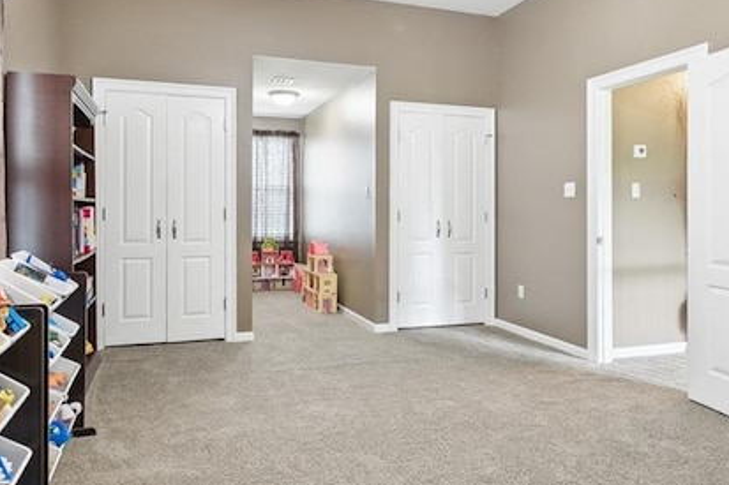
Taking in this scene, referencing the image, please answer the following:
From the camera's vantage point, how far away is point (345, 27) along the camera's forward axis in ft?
14.9

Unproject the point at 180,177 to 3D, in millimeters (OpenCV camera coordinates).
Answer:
(-1495, -535, 4169)

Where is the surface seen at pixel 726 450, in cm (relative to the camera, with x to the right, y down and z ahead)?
(166, 95, 259)

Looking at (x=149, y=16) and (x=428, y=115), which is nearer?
(x=149, y=16)

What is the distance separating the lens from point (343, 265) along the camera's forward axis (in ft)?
19.0

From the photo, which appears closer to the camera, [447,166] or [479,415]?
[479,415]

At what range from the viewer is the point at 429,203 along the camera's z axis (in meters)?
4.93

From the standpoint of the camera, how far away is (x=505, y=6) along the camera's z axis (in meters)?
4.77

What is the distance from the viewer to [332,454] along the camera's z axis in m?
2.44

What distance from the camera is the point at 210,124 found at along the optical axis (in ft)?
13.8

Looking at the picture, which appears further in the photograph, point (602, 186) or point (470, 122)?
point (470, 122)

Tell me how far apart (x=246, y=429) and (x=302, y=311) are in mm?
3110

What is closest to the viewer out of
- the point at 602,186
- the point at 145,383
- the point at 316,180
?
the point at 145,383

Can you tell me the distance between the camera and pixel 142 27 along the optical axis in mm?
3977

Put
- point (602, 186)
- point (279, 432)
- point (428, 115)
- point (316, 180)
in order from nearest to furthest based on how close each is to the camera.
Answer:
point (279, 432), point (602, 186), point (428, 115), point (316, 180)

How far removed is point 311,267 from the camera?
20.3ft

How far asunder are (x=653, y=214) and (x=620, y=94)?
963 mm

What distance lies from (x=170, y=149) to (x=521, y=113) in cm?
306

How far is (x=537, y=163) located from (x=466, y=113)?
0.85 metres

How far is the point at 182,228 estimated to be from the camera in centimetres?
420

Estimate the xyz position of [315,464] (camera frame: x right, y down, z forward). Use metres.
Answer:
(-0.22, 0.96, 2.34)

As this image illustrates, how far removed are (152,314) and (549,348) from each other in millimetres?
3191

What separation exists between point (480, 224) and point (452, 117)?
1061mm
